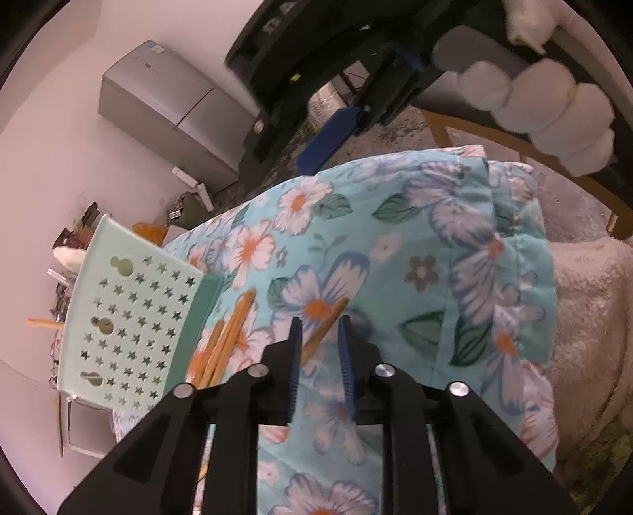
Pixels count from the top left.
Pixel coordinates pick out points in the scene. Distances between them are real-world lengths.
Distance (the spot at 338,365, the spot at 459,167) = 149 millimeters
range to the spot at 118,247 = 158 millimeters
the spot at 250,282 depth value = 194 millimeters
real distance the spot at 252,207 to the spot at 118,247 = 146 millimeters
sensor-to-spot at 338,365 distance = 114 millimeters
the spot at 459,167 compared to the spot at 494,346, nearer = the spot at 494,346
